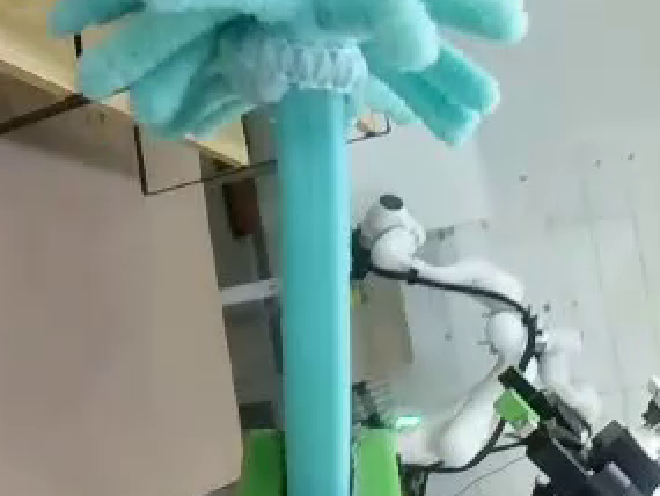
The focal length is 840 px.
Point (121,246) vs point (420,355), which is nearer the lens?

point (121,246)

Point (385,385) vs point (59,172), which is nearer the lens?

point (59,172)

Point (158,381) vs point (84,341), which is nearer the lens?

point (84,341)

Please give distance of point (121,246) from point (158,381).

around 7.3 in

Based on this photo, what's the distance between point (84,341) and point (420,355)?

around 104.1 in

